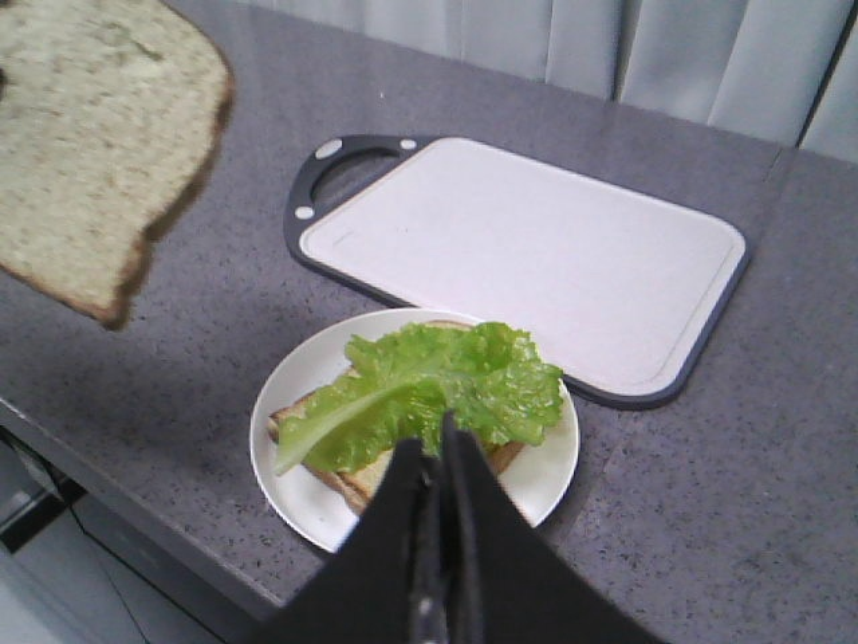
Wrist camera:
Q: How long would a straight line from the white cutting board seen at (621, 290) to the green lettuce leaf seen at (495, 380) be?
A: Just about 17.4 cm.
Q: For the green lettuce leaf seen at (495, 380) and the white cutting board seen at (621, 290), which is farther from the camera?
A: Looks like the white cutting board.
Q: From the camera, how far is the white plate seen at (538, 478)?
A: Depth: 36.2 cm.
